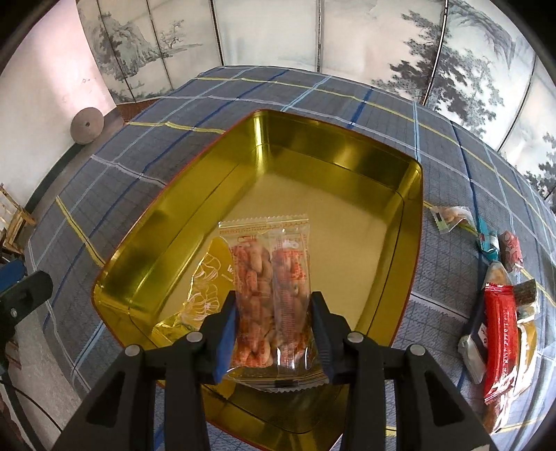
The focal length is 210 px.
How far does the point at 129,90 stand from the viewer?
1.124 meters

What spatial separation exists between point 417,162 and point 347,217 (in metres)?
0.084

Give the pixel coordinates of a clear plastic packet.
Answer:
(271, 278)

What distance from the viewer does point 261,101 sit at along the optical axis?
0.998ft

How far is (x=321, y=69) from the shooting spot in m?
0.718

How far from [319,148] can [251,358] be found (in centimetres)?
19.6

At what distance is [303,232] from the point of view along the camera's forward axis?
5.07 inches

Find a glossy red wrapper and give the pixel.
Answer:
(500, 326)

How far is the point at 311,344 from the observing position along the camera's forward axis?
100 millimetres

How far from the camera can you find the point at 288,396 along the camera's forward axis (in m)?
0.114

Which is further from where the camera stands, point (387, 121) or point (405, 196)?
point (387, 121)

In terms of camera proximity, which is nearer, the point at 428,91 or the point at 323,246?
the point at 323,246

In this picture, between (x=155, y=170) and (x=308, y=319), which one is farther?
(x=155, y=170)

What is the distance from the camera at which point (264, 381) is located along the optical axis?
0.304 ft

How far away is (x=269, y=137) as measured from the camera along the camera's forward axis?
219mm

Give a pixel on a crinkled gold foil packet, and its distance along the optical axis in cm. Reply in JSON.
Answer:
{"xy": [205, 288], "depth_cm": 13.6}

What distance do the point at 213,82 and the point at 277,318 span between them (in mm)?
511

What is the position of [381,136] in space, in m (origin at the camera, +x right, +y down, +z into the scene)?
(0.150, -0.145, 0.247)

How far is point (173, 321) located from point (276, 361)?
0.248ft

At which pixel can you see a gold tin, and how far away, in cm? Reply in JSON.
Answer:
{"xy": [166, 221], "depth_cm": 15.7}

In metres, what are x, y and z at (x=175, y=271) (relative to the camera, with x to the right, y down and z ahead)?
(-0.081, 0.026, 0.162)
